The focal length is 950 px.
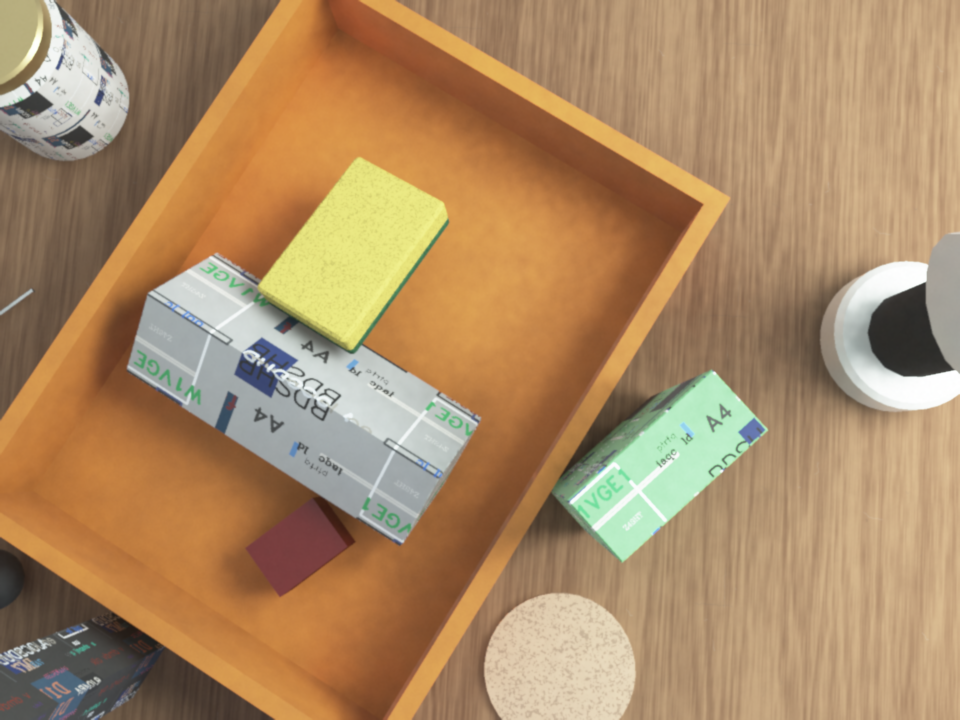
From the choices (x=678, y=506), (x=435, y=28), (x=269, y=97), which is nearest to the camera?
(x=678, y=506)

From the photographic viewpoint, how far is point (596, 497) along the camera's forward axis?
17.40 inches

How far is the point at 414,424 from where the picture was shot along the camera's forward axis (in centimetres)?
56.5

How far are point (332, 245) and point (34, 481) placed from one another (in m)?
0.26

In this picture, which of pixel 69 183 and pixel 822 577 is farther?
pixel 69 183

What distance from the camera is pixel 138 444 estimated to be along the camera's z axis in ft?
2.10

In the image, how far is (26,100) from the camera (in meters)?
0.56

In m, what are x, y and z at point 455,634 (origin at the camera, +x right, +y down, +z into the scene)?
(-0.014, 0.158, 0.550)

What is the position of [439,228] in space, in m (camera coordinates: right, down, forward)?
(-0.025, -0.081, 0.589)

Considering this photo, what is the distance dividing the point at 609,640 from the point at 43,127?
0.48 metres

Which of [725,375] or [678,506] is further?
[725,375]

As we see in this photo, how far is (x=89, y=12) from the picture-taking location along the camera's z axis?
2.215 feet

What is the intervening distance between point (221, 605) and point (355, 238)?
0.26 meters

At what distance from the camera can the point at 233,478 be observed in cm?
63.5

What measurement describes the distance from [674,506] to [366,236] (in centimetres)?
25.2

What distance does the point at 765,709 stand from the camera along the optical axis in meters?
0.61

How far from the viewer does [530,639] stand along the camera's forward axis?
0.62 meters
